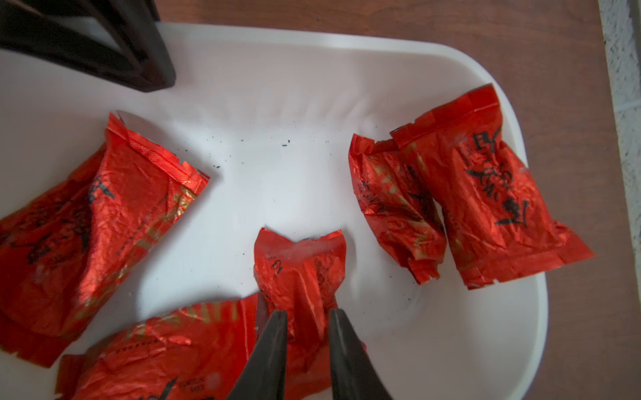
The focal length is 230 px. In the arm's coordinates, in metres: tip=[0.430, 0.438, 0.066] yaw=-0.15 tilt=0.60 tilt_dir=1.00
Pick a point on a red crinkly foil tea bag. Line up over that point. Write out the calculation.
Red crinkly foil tea bag: at (301, 270)
Where the gripper would land: (312, 325)
Gap right in the picture ≈ -0.004 m
Gap up in the picture ≈ 0.021 m
Picture right, in the arm's axes = (cos(yaw), sin(yaw)) = (cos(-0.15), sin(-0.15)) = (0.989, -0.149)
Picture up, in the arm's axes = (-sin(yaw), cos(yaw)) = (0.149, 0.989)
Move = gap right · picture right + gap up · picture up = -0.004 · (0.989, -0.149) + 0.021 · (0.149, 0.989) = (-0.001, 0.021) m
New position = tip + move = (0.430, 0.438) + (-0.001, 0.021) = (0.429, 0.459) m
Length of the move = √((-0.001)² + 0.021²) = 0.021 m
Lined up before the move (within 0.02 m)? 0.021 ≥ 0.02, so no
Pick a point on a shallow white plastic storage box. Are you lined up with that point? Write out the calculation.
Shallow white plastic storage box: at (277, 104)
Where the gripper would land: (312, 325)
Gap right in the picture ≈ -0.013 m
Gap up in the picture ≈ 0.101 m
Picture right, in the arm's axes = (cos(yaw), sin(yaw)) = (cos(-0.15), sin(-0.15)) = (0.989, -0.149)
Picture up, in the arm's axes = (-sin(yaw), cos(yaw)) = (0.149, 0.989)
Move = gap right · picture right + gap up · picture up = -0.013 · (0.989, -0.149) + 0.101 · (0.149, 0.989) = (0.002, 0.102) m
New position = tip + move = (0.430, 0.438) + (0.002, 0.102) = (0.432, 0.540) m
Length of the move = √(0.002² + 0.102²) = 0.102 m
Lined up (within 0.02 m)? 0.102 ≥ 0.02, so no
